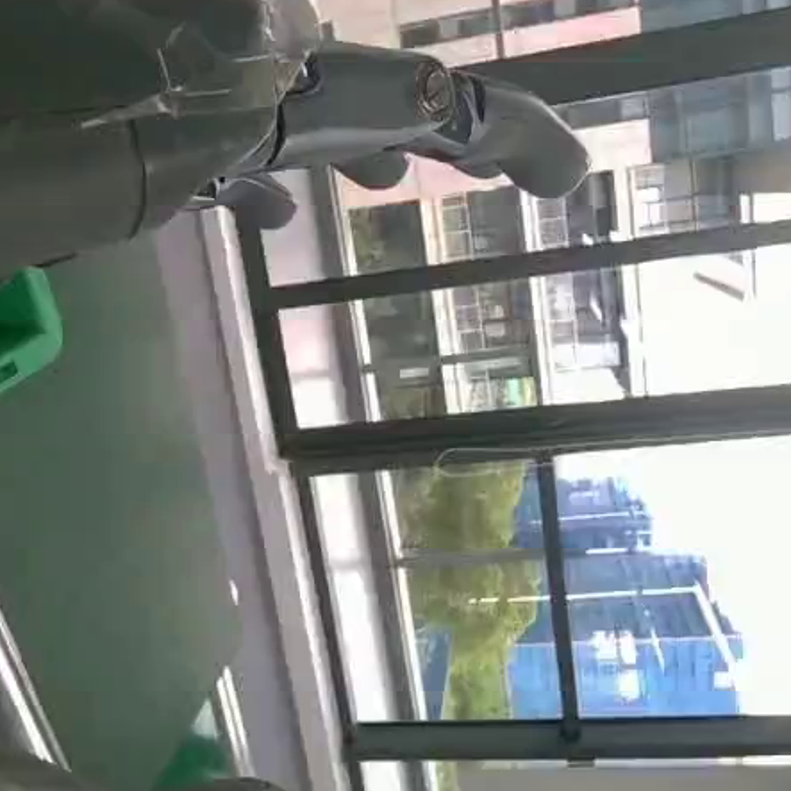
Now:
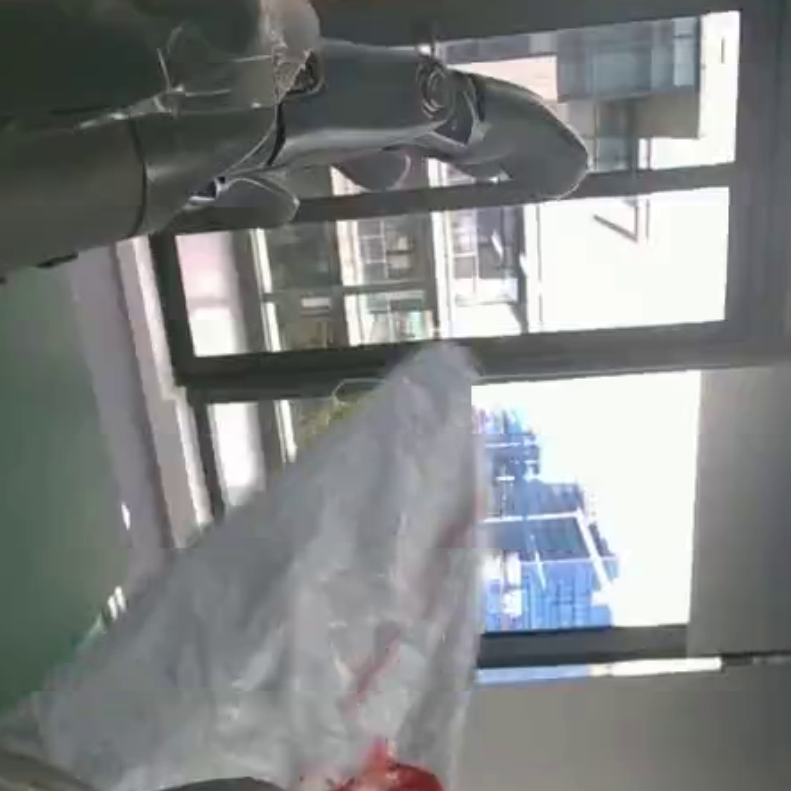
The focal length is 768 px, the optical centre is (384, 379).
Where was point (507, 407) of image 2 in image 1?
[613, 475]
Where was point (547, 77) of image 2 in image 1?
[640, 141]
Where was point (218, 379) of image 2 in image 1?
[320, 450]
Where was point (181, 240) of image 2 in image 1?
[283, 315]
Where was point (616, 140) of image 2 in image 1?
[716, 197]
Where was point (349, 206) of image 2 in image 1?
[443, 274]
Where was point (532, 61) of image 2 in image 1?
[625, 126]
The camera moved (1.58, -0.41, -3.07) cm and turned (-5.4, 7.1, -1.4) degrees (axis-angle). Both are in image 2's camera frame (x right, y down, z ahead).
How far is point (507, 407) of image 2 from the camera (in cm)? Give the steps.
In image 1: (613, 475)
Lens distortion: small
Without the rotation = (613, 475) rotated by (5.4, -7.1, 1.4) degrees = (510, 405)
Parallax in x = 510 − 507 = 3 px, too small to triangulate
Estimated depth ≈ 219.6 cm
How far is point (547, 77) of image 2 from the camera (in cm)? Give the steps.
In image 1: (640, 141)
Lens distortion: small
Without the rotation = (640, 141) rotated by (5.4, -7.1, 1.4) degrees = (551, 74)
Parallax in x = 551 − 547 = 4 px, too small to triangulate
Estimated depth ≈ 201.9 cm
